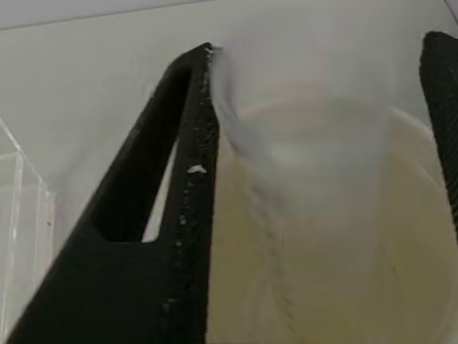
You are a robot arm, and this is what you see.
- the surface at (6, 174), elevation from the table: 1.9 cm
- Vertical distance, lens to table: 22.6 cm
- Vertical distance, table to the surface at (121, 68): 0.0 cm
